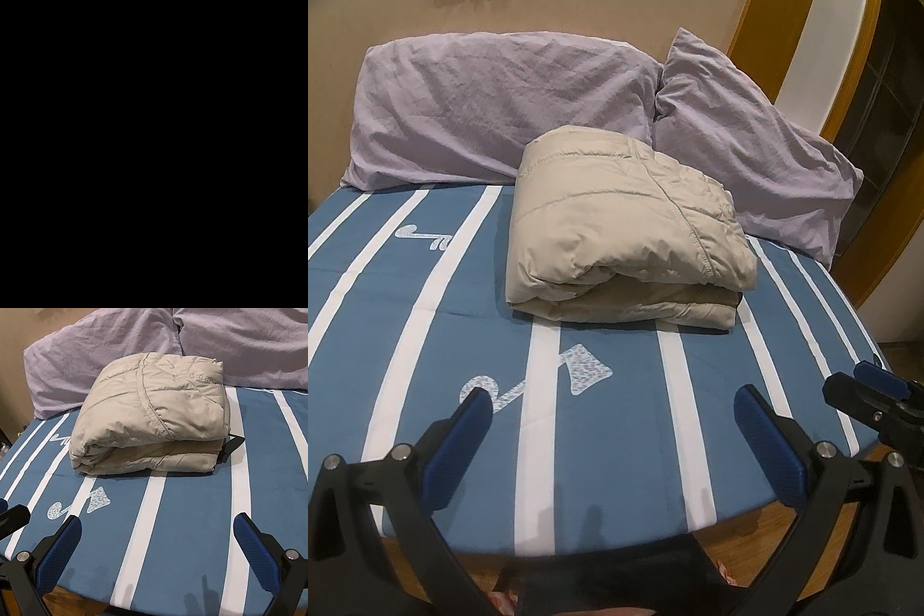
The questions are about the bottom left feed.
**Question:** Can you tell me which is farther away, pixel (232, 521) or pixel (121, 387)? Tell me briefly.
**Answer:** Pixel (121, 387) is more distant.

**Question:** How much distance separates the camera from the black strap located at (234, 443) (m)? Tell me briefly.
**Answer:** Approximately 0.291 m.

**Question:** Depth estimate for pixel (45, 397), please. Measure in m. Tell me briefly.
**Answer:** 0.577 m or so.

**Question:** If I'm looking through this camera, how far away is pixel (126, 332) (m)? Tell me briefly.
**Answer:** It's 0.426 m away.

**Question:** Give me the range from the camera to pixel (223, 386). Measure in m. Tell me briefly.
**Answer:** Depth: 0.291 m.

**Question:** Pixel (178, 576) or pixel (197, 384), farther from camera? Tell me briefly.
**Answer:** I think pixel (197, 384).

